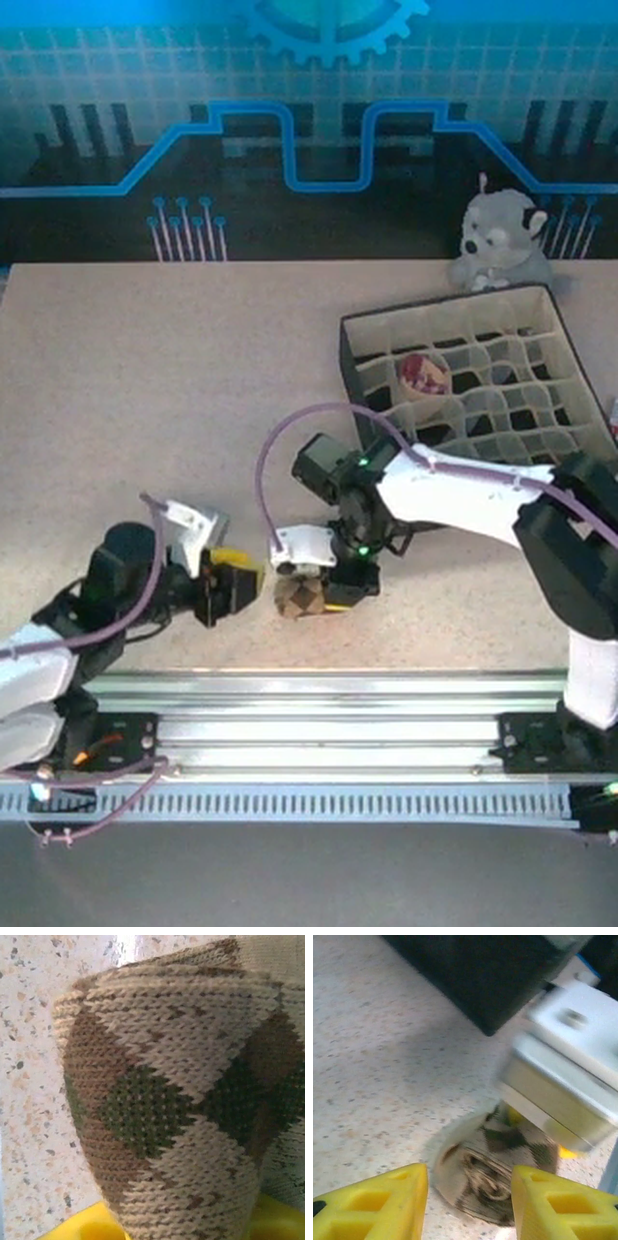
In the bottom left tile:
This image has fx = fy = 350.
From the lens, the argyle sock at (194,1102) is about 5.5 centimeters away.
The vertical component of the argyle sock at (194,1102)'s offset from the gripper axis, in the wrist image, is 4.5 centimeters up.
